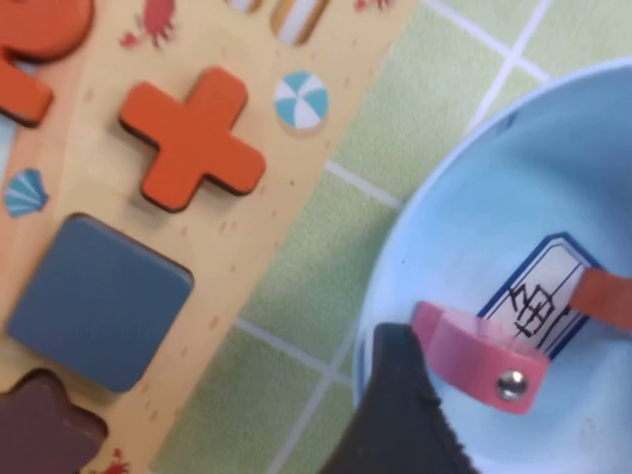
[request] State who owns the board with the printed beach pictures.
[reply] The photo can't show who owns the board, so I can't tell.
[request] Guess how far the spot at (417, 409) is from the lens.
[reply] 8 centimetres.
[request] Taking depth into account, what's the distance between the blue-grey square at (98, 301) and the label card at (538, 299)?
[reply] 12 centimetres.
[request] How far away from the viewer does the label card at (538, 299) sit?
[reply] 17 centimetres.
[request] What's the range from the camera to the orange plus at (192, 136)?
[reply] 15 centimetres.
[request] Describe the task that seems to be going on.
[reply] The gripper seems to be handling items in a bowl beside a board of shaped pieces.
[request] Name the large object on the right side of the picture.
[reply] A light blue bowl
